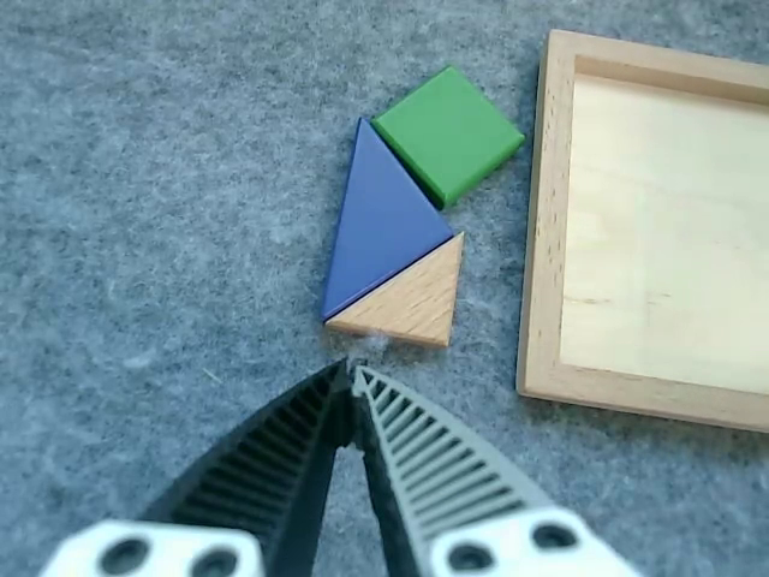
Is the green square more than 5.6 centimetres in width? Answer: no
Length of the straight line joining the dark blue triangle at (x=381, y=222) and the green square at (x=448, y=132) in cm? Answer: 3.5 centimetres
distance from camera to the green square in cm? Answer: 16.0 centimetres
